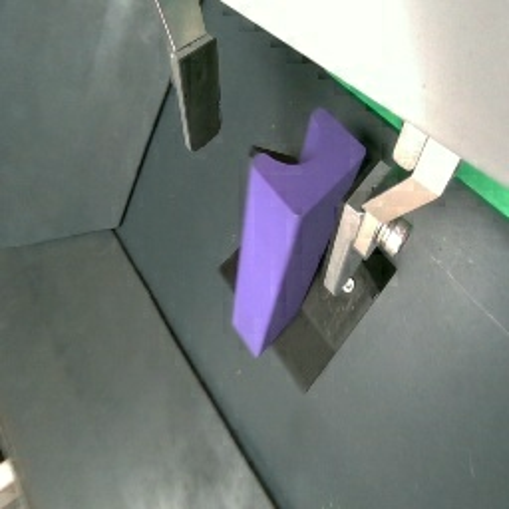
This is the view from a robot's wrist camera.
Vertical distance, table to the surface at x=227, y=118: 0.000 m
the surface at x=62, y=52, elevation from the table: 0.082 m
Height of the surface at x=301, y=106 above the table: 0.000 m
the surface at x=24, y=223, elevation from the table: 0.082 m
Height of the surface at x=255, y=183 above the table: 0.137 m
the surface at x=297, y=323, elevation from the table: 0.015 m
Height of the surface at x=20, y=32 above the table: 0.109 m
